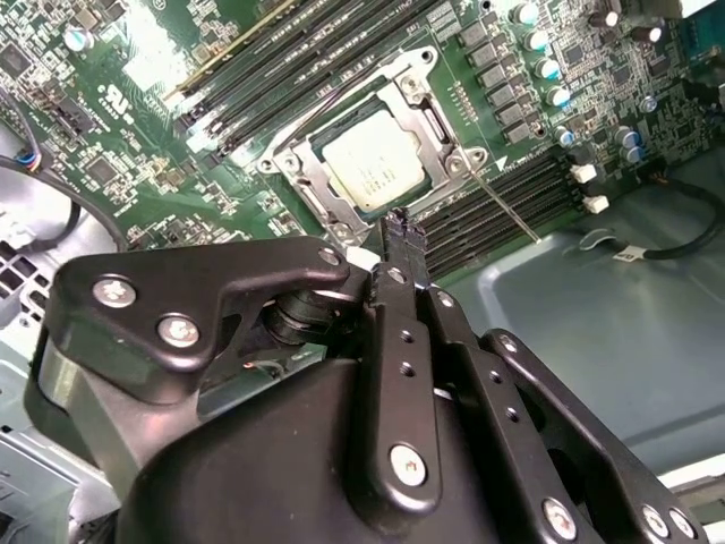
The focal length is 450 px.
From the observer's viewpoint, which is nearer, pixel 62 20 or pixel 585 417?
pixel 585 417

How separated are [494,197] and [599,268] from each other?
0.064 m

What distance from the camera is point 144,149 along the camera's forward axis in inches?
8.92

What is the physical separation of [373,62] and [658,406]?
0.599ft

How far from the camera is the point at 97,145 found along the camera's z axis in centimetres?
22.5

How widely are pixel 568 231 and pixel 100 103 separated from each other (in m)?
0.252

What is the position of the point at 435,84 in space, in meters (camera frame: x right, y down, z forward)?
(0.035, -0.088, 0.212)

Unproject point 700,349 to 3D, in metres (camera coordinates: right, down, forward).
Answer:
(0.127, 0.030, 0.165)

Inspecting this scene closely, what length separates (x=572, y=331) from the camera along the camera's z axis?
0.669ft

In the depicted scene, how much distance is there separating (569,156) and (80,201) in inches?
9.82

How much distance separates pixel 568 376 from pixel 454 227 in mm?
98

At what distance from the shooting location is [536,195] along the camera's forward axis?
9.46 inches

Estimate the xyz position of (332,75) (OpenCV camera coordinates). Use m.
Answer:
(-0.013, -0.090, 0.208)

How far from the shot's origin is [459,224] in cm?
24.8

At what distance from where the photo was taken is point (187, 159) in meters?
0.230

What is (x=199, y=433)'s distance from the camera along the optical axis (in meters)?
0.063

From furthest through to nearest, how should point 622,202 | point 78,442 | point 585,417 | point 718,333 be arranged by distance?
point 622,202, point 718,333, point 585,417, point 78,442

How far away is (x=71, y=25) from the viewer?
19.7 centimetres

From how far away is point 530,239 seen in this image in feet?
0.844

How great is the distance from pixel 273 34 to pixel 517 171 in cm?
13.6

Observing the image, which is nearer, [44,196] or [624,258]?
[624,258]

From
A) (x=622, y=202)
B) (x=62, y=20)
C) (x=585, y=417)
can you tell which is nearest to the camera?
(x=585, y=417)

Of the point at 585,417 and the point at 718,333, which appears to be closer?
the point at 585,417
